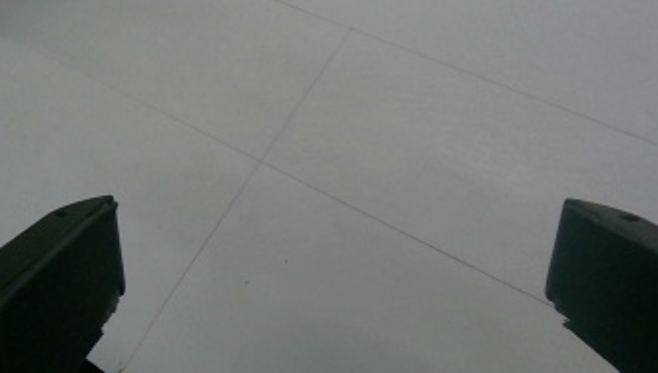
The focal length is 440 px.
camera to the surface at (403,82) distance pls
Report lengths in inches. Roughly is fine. approx. 9 inches
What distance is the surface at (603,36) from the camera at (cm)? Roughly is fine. approx. 24 centimetres
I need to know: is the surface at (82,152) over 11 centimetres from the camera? yes
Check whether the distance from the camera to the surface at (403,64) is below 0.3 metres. yes
